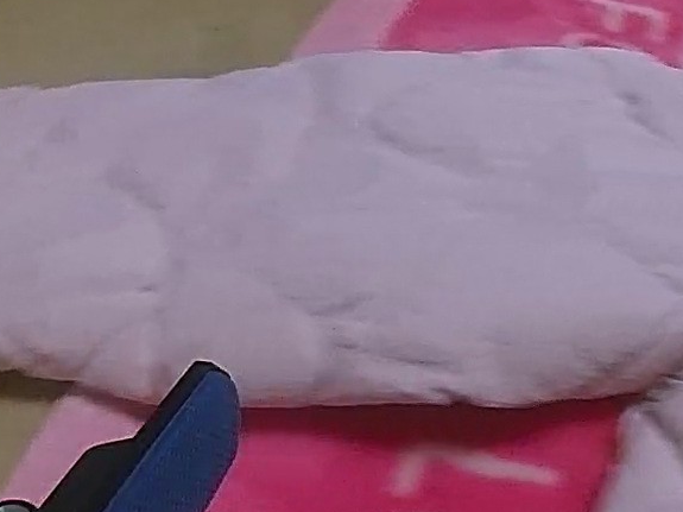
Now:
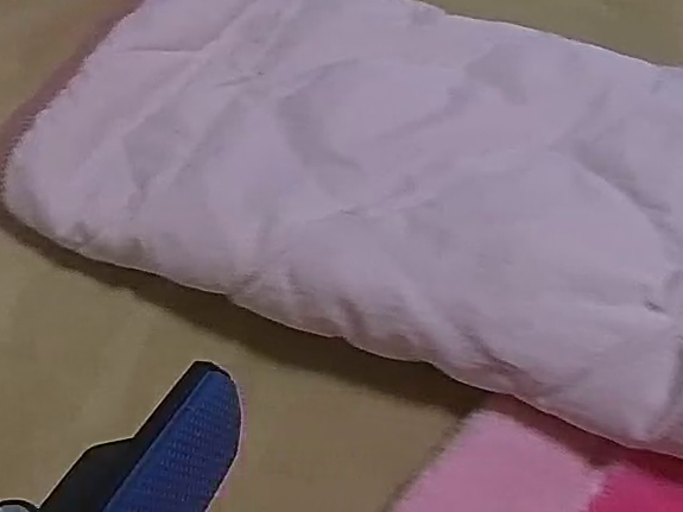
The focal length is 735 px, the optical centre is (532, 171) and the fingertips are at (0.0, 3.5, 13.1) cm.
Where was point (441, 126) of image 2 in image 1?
[17, 185]
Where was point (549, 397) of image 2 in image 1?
[80, 374]
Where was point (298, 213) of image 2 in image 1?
out of view
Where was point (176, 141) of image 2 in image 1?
out of view
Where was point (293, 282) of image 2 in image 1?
out of view
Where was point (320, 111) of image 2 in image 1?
out of view
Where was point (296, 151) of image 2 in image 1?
out of view
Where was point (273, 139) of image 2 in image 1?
out of view
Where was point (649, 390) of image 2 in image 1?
[139, 354]
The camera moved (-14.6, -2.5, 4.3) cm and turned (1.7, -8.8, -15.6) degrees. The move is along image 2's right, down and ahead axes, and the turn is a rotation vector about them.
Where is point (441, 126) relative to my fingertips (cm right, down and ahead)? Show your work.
In image 1: (17, 185)
Lens distortion: too large to triangulate
Estimated depth ≈ 24.9 cm
Right of the camera = (x − centre x) × depth / focal length = (441 − 532) × 24.9 / 735 = -3.1 cm
Down from the camera = (y − centre y) × depth / focal length = (126 − 171) × 24.9 / 735 = -1.5 cm
From the fingertips = (right, down, depth) − fingertips = (-3.1, -1.5, 24.9) − (0.0, 3.5, 13.1) = (-3.1, -5.0, 11.8) cm
Between the fingers? no
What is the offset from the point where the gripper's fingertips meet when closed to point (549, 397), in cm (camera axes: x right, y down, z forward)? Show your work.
In image 1: (80, 374)
Lens distortion: too large to triangulate
Estimated depth ≈ 20.4 cm
Right of the camera ≈ 0.5 cm
Down from the camera ≈ 6.5 cm
From the fingertips = (right, down, depth) − fingertips = (0.5, 6.5, 20.4) − (0.0, 3.5, 13.1) = (0.5, 3.0, 7.3) cm
Between the fingers? no
